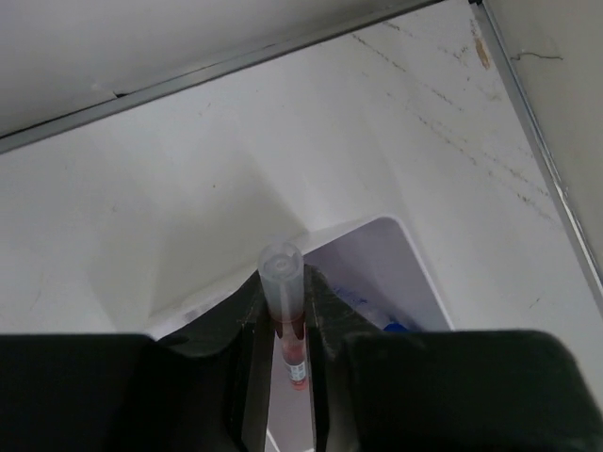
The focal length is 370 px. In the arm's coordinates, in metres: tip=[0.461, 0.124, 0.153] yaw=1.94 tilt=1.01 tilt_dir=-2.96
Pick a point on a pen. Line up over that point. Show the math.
Pen: pixel (281, 268)
Spot straight below the gripper: (247, 268)
Error right in the picture ~ -0.013 m, ignoring height (the point only appears right of the landing spot because of the viewpoint)
Error up in the picture ~ 0.002 m
Picture right, in the arm's axes = (cos(yaw), sin(yaw)) = (cos(1.94), sin(1.94)) = (-0.361, 0.933)
Picture up, in the arm's axes = (-sin(yaw), cos(yaw)) = (-0.933, -0.361)
Move = error right * picture right + error up * picture up = -0.013 * (-0.361, 0.933) + 0.002 * (-0.933, -0.361) = (0.003, -0.013) m
Target = tip + move = (0.461, 0.124) + (0.003, -0.013) = (0.464, 0.111) m
Distance to move = sqrt(0.003**2 + (-0.013)**2) = 0.013 m
Lined up already (within 0.02 m)? 0.013 < 0.02, so yes
